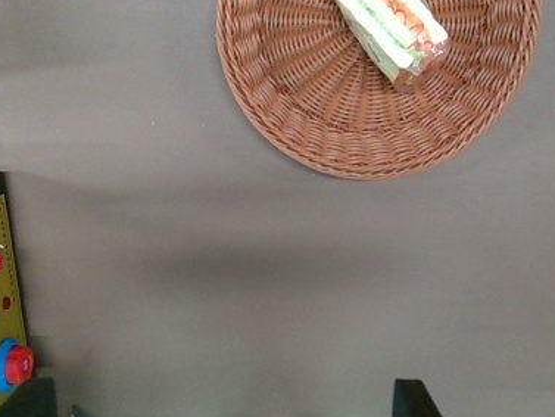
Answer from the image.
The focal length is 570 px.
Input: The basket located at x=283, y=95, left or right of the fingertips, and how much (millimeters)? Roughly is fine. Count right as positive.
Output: 26
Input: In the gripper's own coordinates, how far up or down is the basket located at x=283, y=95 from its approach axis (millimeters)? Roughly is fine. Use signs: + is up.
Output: 93
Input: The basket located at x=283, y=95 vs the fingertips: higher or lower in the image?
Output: higher
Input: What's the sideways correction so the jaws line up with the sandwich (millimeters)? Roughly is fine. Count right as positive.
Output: 105
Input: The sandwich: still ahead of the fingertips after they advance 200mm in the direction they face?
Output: yep
